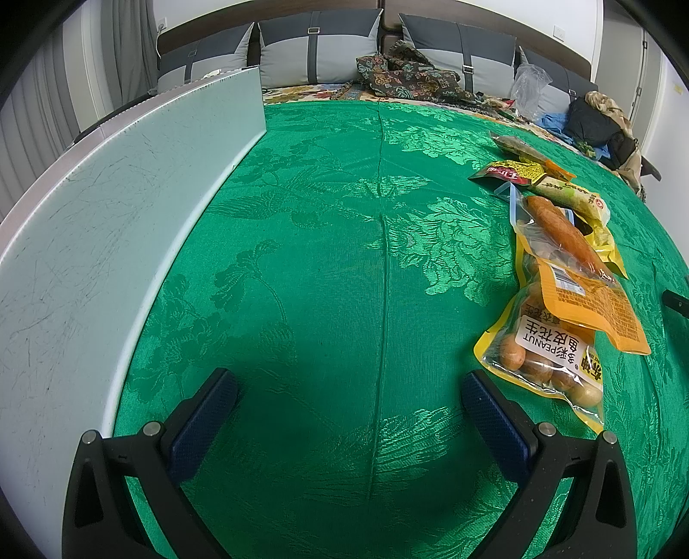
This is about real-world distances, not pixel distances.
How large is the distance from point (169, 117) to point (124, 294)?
0.118 m

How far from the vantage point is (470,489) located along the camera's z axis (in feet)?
0.268

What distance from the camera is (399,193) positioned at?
202 millimetres

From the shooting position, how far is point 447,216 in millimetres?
185

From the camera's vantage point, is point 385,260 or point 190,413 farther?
point 385,260

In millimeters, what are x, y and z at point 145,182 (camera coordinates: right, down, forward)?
(-121, -67, 114)

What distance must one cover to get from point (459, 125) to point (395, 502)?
0.474 metres

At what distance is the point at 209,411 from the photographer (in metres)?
0.082

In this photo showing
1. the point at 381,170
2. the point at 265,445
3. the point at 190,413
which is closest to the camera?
the point at 190,413

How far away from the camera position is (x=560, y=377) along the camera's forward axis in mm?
91

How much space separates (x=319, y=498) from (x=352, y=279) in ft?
0.365

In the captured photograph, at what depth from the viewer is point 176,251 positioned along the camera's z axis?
0.527 ft

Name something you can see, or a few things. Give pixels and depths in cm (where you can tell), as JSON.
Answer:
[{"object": "sausage pack", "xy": [556, 228], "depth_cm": 13.7}, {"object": "white tray-ish box", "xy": [86, 241]}, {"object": "peanut bag", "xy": [547, 366], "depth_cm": 9.5}, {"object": "orange pouch", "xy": [590, 305]}, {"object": "red-and-yellow packet", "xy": [513, 172], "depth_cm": 20.4}, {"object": "pale green stick", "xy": [573, 196]}]

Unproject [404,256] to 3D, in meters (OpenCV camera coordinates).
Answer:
(0.034, -0.024, 0.159)

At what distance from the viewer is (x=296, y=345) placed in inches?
4.88

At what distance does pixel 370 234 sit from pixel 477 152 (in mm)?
228

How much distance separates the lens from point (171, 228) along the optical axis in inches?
6.02

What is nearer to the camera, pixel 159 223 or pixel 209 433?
pixel 209 433
